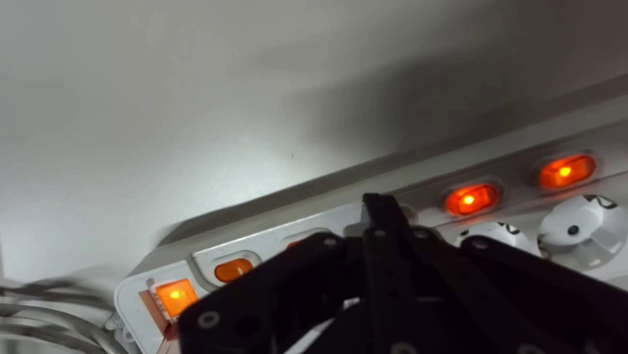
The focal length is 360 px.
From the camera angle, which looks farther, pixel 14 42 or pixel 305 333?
pixel 14 42

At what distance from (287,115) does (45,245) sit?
0.619 feet

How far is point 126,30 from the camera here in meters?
0.194

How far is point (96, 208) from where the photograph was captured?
229mm

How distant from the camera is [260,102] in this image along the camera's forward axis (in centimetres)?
19.9

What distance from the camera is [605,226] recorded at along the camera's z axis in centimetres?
17.7

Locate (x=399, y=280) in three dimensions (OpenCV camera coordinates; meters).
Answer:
(0.022, 0.027, 0.094)

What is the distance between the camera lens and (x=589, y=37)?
0.581 feet

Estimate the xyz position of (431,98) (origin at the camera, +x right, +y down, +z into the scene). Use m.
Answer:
(0.061, -0.043, 0.191)

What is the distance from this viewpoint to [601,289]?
9.9 cm

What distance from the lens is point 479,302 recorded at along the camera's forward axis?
0.086 meters

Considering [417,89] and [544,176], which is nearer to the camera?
[544,176]

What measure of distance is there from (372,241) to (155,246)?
0.551 ft

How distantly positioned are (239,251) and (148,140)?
3.44 inches

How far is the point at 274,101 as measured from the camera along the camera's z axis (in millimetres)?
199

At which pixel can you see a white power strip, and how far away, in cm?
(338,217), 18.0 cm

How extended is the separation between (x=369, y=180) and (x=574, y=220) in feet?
0.343

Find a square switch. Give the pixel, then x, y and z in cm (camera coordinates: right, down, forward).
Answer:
(177,297), at (-7.7, 6.6, 20.0)

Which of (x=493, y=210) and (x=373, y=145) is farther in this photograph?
(x=373, y=145)
